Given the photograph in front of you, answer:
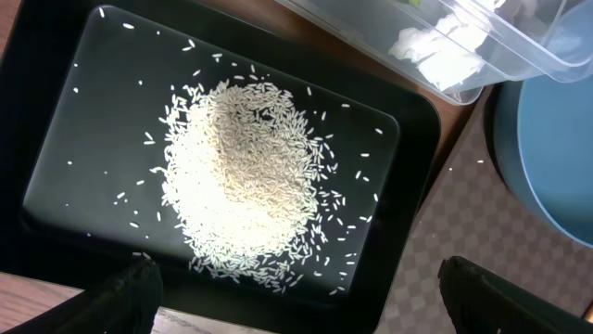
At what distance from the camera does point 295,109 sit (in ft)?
0.771

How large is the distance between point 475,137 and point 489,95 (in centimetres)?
4.0

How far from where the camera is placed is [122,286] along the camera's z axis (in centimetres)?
7.5

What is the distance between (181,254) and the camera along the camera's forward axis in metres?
0.224

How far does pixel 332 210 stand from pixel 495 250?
0.163m

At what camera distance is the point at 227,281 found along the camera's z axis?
0.757 ft

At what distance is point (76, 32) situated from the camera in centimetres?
20.2

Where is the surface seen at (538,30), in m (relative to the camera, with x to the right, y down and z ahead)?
(0.174, -0.100, 0.216)

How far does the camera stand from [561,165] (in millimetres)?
281

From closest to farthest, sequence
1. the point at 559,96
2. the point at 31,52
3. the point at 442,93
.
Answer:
1. the point at 31,52
2. the point at 442,93
3. the point at 559,96

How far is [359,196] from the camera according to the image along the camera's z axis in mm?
248

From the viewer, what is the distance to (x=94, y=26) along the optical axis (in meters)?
0.207

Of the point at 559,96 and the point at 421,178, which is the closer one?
the point at 421,178

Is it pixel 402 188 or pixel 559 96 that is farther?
pixel 559 96

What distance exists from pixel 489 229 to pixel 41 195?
36.1 cm

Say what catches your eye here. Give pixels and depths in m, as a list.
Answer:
- matte black tray [73,186]: 0.209 m

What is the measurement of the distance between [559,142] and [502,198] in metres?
0.077

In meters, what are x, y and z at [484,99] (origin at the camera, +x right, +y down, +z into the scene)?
(0.163, -0.060, 0.263)
